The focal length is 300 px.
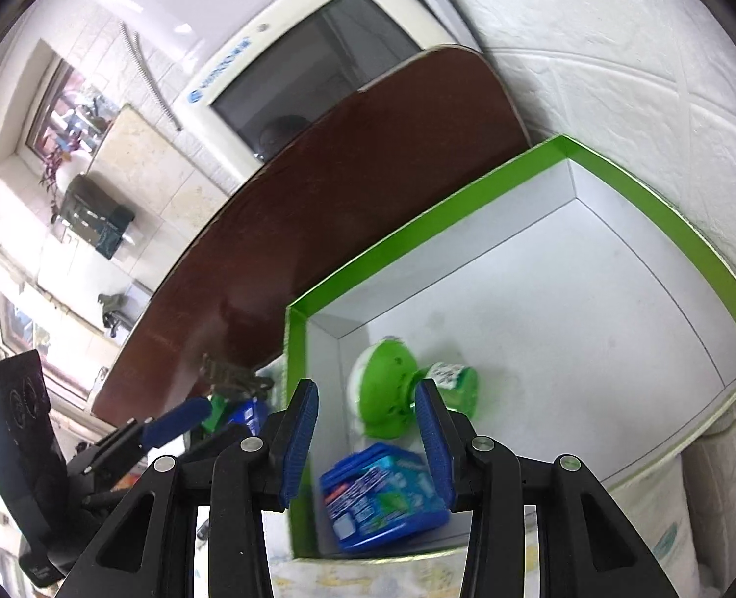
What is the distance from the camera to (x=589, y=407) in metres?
0.133

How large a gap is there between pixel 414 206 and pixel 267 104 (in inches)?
5.62

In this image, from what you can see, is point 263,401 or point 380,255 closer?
point 380,255

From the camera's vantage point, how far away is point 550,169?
0.612 feet

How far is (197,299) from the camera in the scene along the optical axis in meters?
0.250

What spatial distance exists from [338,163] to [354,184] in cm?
2.0

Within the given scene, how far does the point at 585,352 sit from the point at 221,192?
80.1cm

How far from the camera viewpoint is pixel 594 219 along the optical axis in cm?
18.6

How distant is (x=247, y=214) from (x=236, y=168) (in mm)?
53

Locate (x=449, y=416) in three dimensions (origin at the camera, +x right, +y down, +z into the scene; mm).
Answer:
(26, 36, 87)

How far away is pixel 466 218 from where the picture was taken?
21.5 centimetres

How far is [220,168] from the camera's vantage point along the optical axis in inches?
25.10

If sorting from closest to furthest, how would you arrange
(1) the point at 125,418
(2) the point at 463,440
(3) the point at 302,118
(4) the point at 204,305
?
(2) the point at 463,440 → (3) the point at 302,118 → (4) the point at 204,305 → (1) the point at 125,418

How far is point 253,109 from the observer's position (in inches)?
7.61

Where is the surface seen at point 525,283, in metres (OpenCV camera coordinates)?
(0.117, -0.012, 0.203)

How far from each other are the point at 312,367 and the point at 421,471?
12.1 cm

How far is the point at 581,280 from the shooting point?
0.175 meters

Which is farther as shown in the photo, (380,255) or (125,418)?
(125,418)

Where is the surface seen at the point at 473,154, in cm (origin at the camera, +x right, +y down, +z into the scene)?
(7.6, -10.5, 19.1)

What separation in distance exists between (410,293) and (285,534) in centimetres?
24.8

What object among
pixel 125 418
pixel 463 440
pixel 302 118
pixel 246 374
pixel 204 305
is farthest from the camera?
pixel 125 418

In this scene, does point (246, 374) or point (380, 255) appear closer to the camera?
point (380, 255)

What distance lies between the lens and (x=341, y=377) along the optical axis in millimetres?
263
